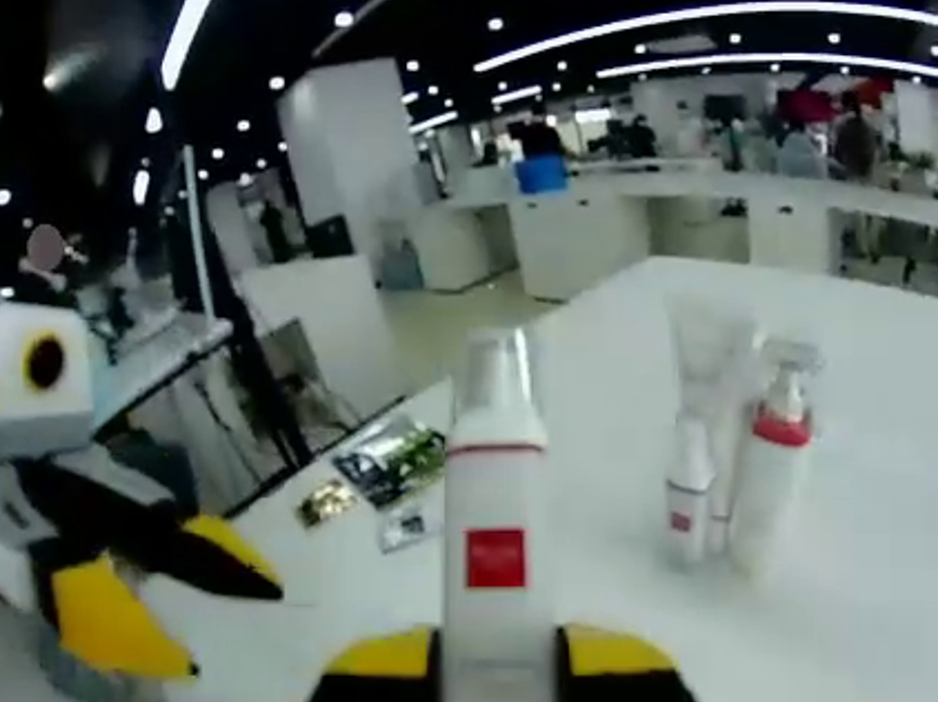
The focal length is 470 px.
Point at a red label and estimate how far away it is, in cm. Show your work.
Position in the image: (494, 558)
Opposite edges: (465, 556), (525, 556)
Size in pixels = 525 - 465 = 60 px
Real size ≈ 1.4 cm
Distance = focal length * real size / size in pixels = 470 * 1.4 / 60 = 11.0 cm
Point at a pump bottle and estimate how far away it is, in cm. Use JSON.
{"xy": [767, 460], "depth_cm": 23.9}
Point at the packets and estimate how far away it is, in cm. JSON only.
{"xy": [370, 480], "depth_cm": 49.3}
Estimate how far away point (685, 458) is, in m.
0.268
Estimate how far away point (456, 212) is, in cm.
346.8
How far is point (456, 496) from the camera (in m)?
0.117
